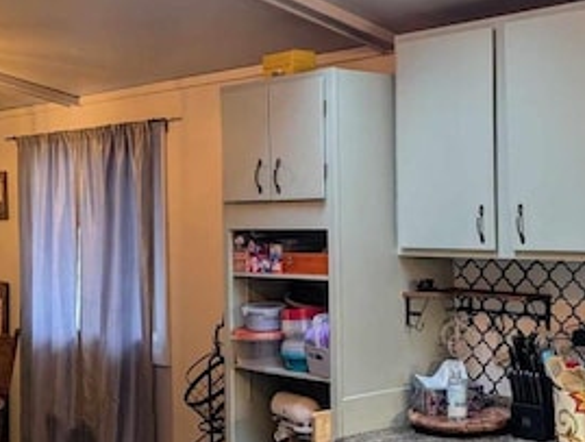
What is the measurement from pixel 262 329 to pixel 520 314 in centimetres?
93

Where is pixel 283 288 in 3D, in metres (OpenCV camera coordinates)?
(-0.03, 0.26, 3.88)

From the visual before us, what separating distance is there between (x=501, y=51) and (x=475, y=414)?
1.19 m

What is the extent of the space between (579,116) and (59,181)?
3326 mm

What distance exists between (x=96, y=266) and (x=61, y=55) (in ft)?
3.68

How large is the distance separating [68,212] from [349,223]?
2517 mm

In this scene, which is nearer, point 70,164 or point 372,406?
point 372,406

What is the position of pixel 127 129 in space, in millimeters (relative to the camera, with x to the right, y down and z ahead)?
(-827, -456, 5004)

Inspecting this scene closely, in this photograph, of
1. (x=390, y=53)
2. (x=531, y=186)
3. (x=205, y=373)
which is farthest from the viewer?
(x=205, y=373)

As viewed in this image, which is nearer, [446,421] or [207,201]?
[446,421]

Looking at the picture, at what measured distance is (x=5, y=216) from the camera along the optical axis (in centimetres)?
618

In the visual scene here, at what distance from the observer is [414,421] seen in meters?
3.29

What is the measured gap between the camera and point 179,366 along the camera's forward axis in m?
4.89

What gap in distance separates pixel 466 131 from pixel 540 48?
35 cm

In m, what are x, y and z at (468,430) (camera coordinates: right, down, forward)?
(0.56, 0.66, 3.16)

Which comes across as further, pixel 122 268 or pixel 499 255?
pixel 122 268

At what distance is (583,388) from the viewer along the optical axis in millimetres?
3022

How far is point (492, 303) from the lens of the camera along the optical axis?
351 centimetres

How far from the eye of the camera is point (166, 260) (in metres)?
4.90

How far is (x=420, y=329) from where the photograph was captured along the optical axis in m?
3.53

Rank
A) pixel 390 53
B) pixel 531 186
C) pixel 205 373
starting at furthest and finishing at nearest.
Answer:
pixel 205 373
pixel 390 53
pixel 531 186

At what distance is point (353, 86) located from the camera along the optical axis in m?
3.31

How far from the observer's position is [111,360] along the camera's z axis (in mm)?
5007
